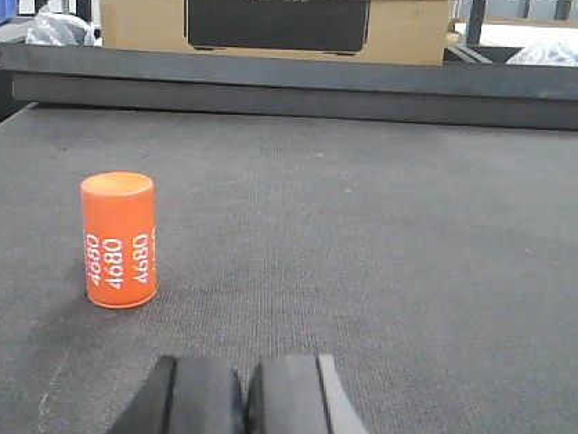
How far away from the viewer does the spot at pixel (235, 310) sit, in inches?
It's roughly 18 inches from the lens.
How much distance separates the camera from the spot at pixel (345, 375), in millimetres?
393 millimetres from the camera.
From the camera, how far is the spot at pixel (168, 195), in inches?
I'd estimate 25 inches.
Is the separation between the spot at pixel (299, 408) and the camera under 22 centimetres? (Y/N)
Y
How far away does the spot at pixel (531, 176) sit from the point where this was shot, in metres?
Close to 0.76 metres.
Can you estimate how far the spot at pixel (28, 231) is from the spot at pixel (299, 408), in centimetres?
Close to 50 centimetres.
